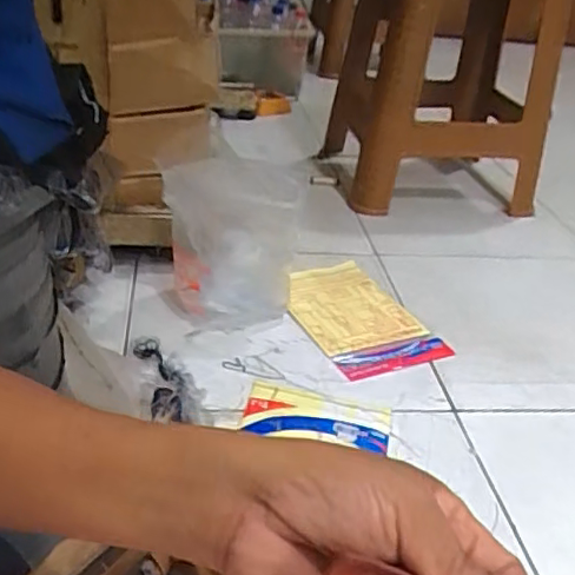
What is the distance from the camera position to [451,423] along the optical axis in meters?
0.783

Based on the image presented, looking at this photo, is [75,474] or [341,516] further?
[75,474]

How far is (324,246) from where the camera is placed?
115.8 cm

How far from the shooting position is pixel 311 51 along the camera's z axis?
1.641 m

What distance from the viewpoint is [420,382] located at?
84.3cm

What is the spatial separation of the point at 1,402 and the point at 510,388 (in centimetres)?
65.7

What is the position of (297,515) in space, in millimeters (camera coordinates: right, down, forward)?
(4, 86, 250)

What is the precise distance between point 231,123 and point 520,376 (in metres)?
1.008

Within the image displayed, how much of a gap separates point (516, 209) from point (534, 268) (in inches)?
7.65

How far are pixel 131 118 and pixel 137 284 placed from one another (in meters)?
0.237

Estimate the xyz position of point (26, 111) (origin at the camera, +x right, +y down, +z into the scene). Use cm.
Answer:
(-26.7, -18.0, 68.0)

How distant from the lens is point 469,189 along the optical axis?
1.278 m

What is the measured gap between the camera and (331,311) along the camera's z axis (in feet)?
3.172

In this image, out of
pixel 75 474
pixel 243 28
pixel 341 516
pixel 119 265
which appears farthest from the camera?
pixel 243 28

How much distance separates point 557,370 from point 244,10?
1017 millimetres

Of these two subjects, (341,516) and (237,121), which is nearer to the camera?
(341,516)

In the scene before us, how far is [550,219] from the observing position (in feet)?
3.906

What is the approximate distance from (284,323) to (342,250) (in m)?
0.259

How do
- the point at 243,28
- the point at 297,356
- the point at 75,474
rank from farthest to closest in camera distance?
the point at 243,28
the point at 297,356
the point at 75,474

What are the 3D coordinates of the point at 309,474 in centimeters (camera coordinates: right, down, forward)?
(0.8, 7.1, 25.2)

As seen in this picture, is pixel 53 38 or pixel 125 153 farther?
pixel 125 153

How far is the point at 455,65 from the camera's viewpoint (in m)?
1.259

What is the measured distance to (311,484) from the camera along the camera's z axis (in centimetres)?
25.0
